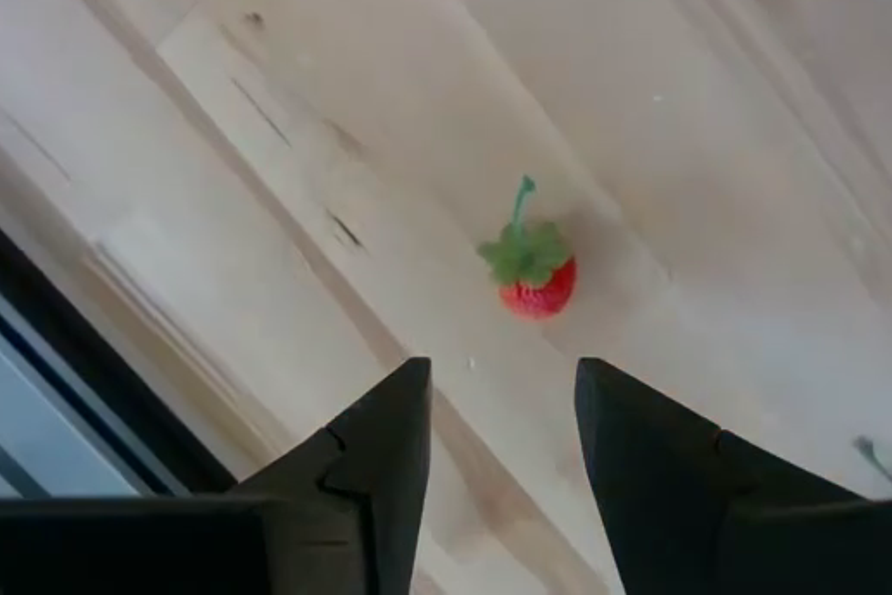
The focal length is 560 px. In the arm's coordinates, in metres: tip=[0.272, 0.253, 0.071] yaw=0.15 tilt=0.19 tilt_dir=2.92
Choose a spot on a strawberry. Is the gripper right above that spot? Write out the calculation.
Strawberry: at (537, 280)
Where the gripper would land: (536, 291)
Gap right in the picture ≈ 0.000 m
Gap up in the picture ≈ 0.003 m
Picture right, in the arm's axes = (cos(yaw), sin(yaw)) = (cos(0.15), sin(0.15)) = (0.989, 0.149)
Picture up, in the arm's axes = (-sin(yaw), cos(yaw)) = (-0.149, 0.989)
Move = gap right * picture right + gap up * picture up = 0.000 * (0.989, 0.149) + 0.003 * (-0.149, 0.989) = (0.000, 0.003) m
Target = tip + move = (0.272, 0.253) + (0.000, 0.003) = (0.272, 0.256) m
Length of the move = sqrt(0.000^2 + 0.003^2) = 0.003 m
Lined up (within 0.02 m)? 0.003 < 0.02, so yes
